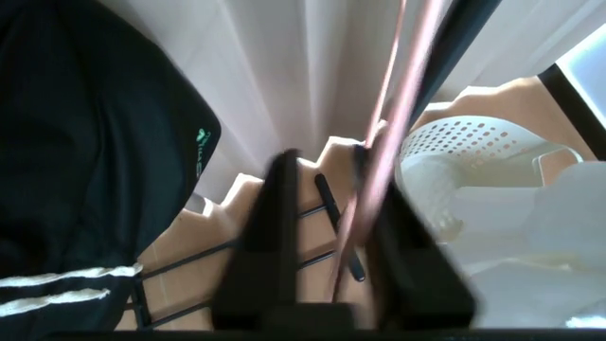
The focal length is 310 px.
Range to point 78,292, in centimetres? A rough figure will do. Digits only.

27

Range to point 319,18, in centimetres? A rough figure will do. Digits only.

51

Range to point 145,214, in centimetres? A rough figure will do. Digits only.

40

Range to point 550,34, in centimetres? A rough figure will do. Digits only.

94

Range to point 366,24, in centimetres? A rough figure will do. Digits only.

65

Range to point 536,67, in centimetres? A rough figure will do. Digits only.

119

